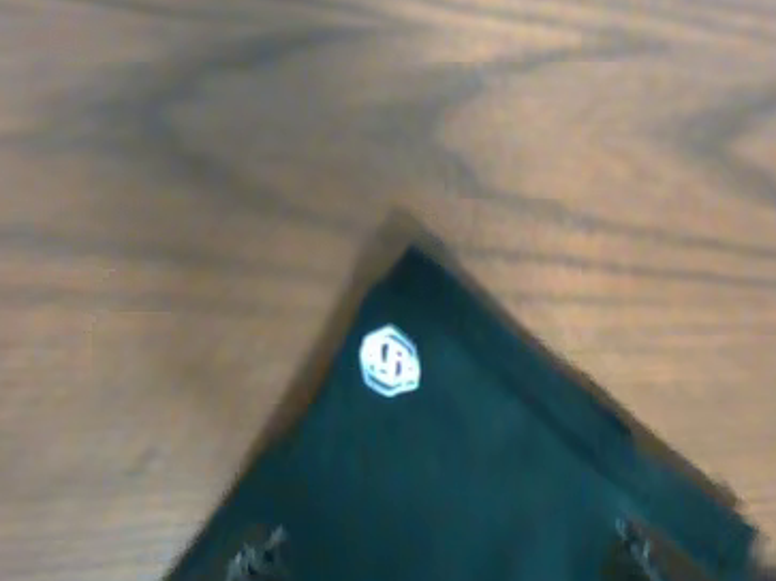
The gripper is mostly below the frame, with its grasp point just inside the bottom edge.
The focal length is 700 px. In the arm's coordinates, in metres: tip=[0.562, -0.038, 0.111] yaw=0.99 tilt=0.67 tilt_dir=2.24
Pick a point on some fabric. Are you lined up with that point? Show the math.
Fabric: at (441, 490)
Where the gripper would land if lowered vertically: (351, 492)
Error right in the image ≈ 0.026 m
Error up in the image ≈ 0.000 m
Image right, in the arm's axes = (cos(yaw), sin(yaw)) = (cos(0.99), sin(0.99)) = (0.549, 0.836)
Image up, in the arm's axes = (-sin(yaw), cos(yaw)) = (-0.836, 0.549)
Move = error right * image right + error up * image up = 0.026 * (0.549, 0.836) + 0.000 * (-0.836, 0.549) = (0.014, 0.022) m
Target = tip + move = (0.562, -0.038) + (0.014, 0.022) = (0.576, -0.016) m
Distance to move = sqrt(0.014^2 + 0.022^2) = 0.026 m
Lined up (within 0.02 m)? 0.026 >= 0.02, so no
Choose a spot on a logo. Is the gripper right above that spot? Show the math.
Logo: at (390, 364)
Where the gripper would land if lowered vertically: (351, 492)
Error right in the image ≈ 0.009 m
Error up in the image ≈ 0.037 m
Image right, in the arm's axes = (cos(yaw), sin(yaw)) = (cos(0.99), sin(0.99)) = (0.549, 0.836)
Image up, in the arm's axes = (-sin(yaw), cos(yaw)) = (-0.836, 0.549)
Move = error right * image right + error up * image up = 0.009 * (0.549, 0.836) + 0.037 * (-0.836, 0.549) = (-0.026, 0.028) m
Target = tip + move = (0.562, -0.038) + (-0.026, 0.028) = (0.536, -0.010) m
Distance to move = sqrt((-0.026)^2 + 0.028^2) = 0.038 m
Lined up (within 0.02 m)? 0.038 >= 0.02, so no
